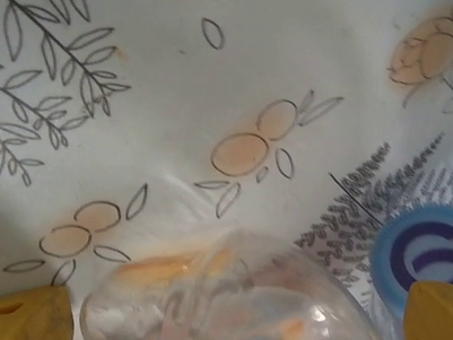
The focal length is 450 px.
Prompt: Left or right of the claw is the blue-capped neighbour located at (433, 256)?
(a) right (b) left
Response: (a) right

